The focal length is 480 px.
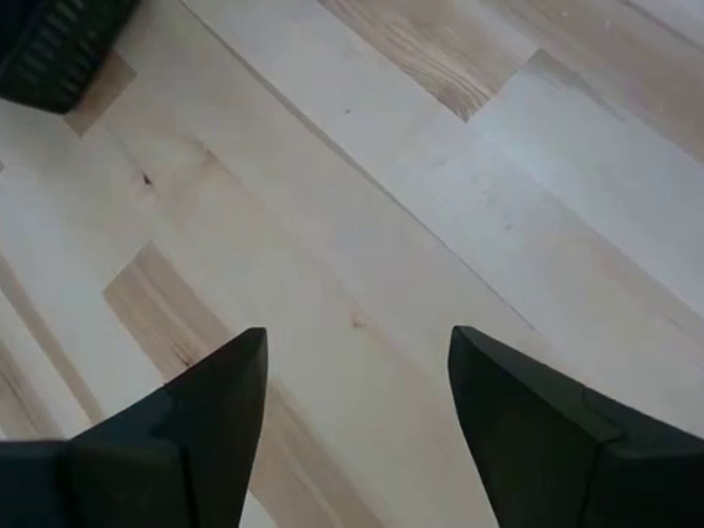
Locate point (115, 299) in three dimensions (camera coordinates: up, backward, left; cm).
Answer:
(-1.8, -23.4, 12.0)

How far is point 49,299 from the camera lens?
243 millimetres

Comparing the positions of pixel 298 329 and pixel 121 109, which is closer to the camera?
pixel 298 329

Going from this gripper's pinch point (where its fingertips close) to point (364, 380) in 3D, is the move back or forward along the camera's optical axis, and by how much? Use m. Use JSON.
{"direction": "forward", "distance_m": 0.094}

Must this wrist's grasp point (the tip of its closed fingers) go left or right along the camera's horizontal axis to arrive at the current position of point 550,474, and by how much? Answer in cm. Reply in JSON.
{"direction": "right", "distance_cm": 2.5}

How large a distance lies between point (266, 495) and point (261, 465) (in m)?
0.013

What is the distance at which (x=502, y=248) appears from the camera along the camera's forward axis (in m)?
0.198

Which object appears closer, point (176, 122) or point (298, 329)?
point (298, 329)

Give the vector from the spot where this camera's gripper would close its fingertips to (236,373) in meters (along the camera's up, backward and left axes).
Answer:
(0.001, 0.031, 0.023)

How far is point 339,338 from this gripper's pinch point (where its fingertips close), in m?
0.100

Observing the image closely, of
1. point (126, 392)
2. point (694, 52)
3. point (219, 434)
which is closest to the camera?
point (219, 434)

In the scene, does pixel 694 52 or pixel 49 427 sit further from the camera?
pixel 49 427

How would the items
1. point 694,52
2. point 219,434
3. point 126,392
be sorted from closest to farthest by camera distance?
1. point 219,434
2. point 694,52
3. point 126,392

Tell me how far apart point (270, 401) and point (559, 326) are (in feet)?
0.408

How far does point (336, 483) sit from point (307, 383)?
0.043 m

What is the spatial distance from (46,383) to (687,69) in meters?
0.324

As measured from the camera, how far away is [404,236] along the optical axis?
207 mm

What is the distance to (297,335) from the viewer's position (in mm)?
212

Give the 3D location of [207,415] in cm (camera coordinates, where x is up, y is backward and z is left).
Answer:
(-2.1, -6.5, 2.0)

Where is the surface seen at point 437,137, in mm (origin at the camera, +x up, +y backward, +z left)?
(55, -209, -37)

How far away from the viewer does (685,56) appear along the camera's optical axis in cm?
19.3

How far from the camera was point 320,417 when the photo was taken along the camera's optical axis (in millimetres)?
206

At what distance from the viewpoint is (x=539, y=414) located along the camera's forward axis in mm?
73

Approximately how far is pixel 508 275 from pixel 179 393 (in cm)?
15.5

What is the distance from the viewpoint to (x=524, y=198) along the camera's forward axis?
7.83 inches

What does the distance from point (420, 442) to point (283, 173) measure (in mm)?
132

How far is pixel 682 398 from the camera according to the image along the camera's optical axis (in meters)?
0.179
